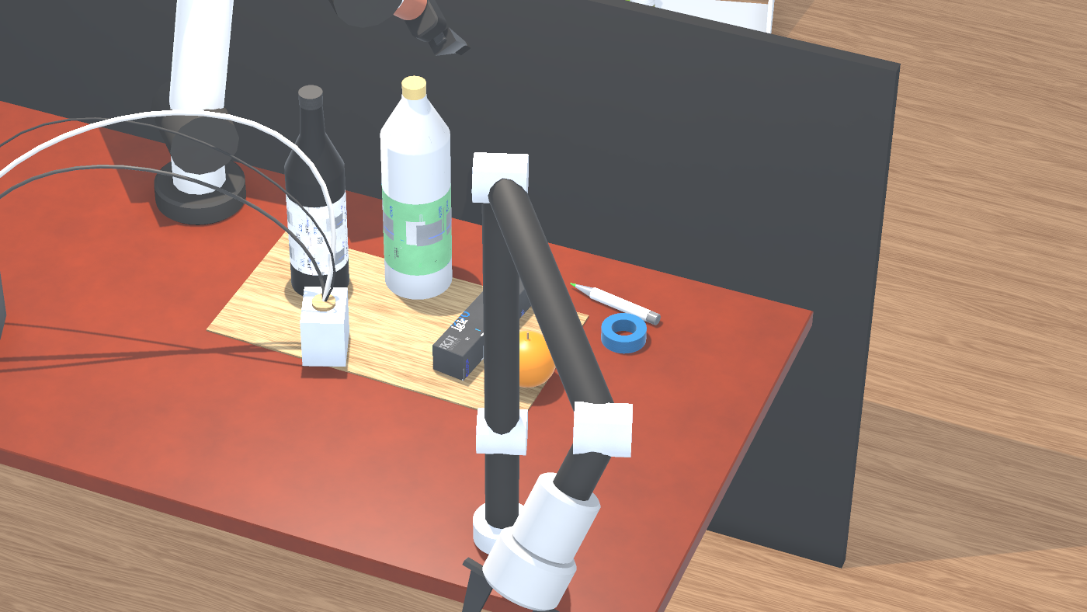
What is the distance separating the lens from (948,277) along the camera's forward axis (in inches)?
189.46

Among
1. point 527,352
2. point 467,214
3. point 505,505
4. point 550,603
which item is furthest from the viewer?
point 467,214

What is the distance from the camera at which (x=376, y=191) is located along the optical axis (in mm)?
4163

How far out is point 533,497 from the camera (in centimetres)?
271.3

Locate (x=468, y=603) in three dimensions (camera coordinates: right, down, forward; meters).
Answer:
(-0.075, 0.295, 2.769)

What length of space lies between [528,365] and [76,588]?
1099 mm

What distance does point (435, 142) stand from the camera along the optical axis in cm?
346.7

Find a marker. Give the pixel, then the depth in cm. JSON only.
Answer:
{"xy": [619, 304], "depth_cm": 358.9}

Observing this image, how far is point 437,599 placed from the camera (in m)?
4.20

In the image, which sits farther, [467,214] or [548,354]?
[467,214]

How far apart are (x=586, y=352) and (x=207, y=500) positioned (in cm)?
75.2

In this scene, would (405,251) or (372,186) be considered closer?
(405,251)

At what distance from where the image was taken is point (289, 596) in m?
4.20

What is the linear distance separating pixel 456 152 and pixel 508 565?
1.43m

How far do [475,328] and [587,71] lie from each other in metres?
0.54

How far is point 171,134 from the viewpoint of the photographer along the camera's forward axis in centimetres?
363.8

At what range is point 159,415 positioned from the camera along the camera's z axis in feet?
11.27

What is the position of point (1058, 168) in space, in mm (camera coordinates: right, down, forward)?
(936, -249, 5058)
